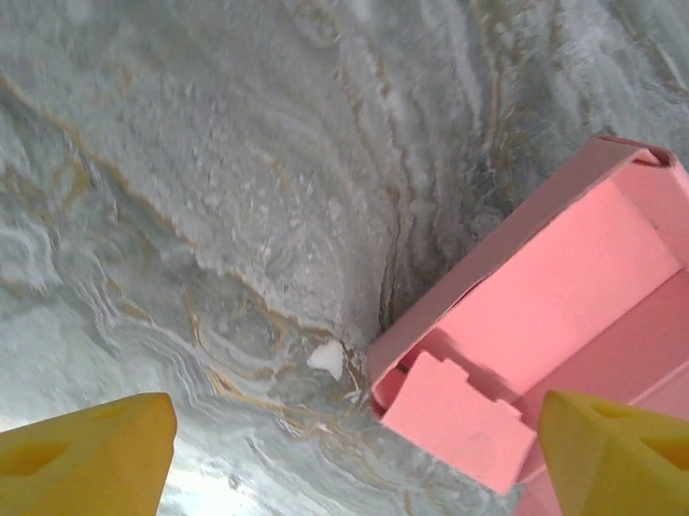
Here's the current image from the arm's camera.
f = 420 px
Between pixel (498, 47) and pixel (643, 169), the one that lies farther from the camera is pixel (498, 47).
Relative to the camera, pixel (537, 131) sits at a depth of 26 cm.
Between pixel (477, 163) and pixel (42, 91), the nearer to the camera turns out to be pixel (42, 91).
